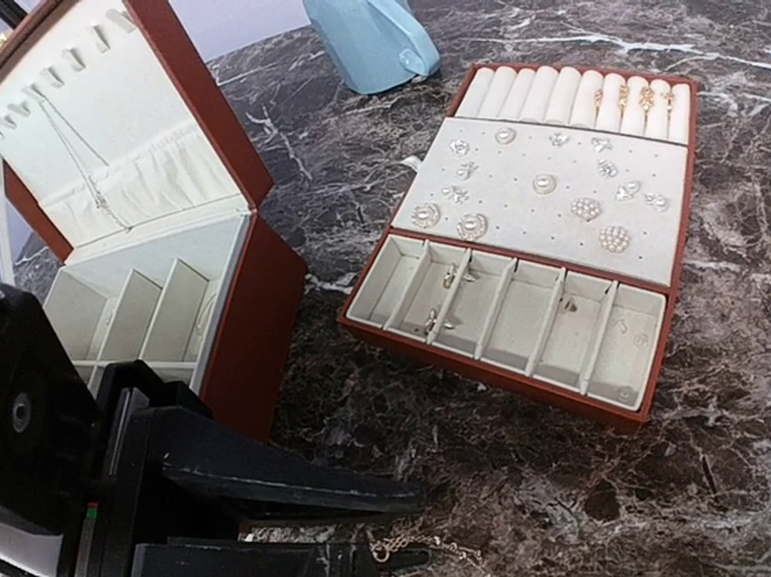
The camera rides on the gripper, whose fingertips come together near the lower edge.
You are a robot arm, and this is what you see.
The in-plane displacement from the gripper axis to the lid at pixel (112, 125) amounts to 145mm to the left and 93mm up.
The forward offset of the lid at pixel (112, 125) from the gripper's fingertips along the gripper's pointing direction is 224mm.
